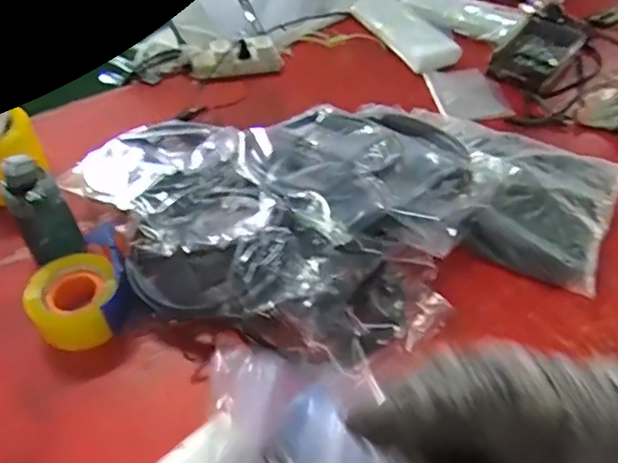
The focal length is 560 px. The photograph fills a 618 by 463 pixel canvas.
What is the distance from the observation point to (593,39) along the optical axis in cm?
120.2

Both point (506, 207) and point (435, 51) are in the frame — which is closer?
point (506, 207)

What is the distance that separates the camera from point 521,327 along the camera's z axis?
29.61 inches

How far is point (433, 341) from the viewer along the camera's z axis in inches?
28.85

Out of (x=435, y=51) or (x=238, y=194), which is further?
(x=435, y=51)

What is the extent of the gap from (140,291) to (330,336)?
261mm

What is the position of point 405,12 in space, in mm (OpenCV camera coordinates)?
(209, -477, 1226)

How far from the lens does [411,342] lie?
28.70 inches

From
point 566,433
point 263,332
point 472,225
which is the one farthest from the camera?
point 472,225

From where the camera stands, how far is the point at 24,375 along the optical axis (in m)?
0.71

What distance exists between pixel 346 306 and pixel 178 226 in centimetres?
25.6

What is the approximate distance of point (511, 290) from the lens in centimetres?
78.0

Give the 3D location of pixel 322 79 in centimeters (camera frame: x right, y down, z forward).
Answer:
(2.8, -31.4, 116.5)

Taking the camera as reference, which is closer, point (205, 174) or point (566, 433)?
point (566, 433)

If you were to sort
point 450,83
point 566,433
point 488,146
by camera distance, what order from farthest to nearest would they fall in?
point 450,83, point 488,146, point 566,433

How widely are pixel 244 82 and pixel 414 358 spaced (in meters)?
0.66

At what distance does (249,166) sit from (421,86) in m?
0.47

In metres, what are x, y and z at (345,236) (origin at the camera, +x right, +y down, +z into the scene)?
(0.046, 0.006, 0.713)

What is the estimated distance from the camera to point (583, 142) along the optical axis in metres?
0.94

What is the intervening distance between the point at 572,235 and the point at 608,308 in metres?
0.11

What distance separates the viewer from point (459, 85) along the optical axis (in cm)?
109.9

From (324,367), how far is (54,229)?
1.291ft

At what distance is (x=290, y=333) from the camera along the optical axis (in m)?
0.72
